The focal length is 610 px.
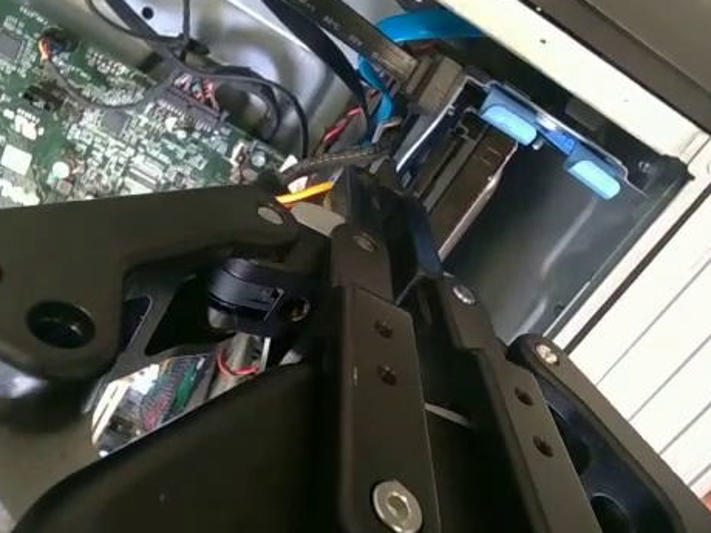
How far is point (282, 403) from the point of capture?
0.081 metres

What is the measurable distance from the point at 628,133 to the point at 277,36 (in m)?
0.186

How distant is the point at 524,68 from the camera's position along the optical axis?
0.170 m

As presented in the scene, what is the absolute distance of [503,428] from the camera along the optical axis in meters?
0.085

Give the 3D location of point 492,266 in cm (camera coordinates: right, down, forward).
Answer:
(5.7, 0.0, 25.7)

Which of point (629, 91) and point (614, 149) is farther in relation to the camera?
point (614, 149)

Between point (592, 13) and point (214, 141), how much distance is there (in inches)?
8.11

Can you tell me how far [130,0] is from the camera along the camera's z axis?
0.287m

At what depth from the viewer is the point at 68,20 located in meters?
0.290

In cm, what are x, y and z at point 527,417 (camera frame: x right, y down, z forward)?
(2.5, 2.2, 8.9)

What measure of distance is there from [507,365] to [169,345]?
0.184 feet

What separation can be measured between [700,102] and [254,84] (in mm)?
196

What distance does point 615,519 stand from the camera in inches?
3.74

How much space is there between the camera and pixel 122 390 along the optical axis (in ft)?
1.187

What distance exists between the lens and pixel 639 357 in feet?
1.306

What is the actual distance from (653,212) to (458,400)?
0.114 metres

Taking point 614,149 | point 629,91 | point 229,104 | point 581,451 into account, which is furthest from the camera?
point 229,104

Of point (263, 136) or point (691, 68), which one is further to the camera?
point (263, 136)

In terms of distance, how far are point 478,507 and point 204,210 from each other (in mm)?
60

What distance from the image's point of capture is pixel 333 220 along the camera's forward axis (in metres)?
0.126

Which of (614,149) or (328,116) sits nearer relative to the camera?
(614,149)

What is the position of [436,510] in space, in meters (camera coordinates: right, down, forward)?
(0.009, 0.027, 0.068)

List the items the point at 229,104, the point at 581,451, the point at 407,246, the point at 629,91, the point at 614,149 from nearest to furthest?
the point at 581,451, the point at 407,246, the point at 629,91, the point at 614,149, the point at 229,104
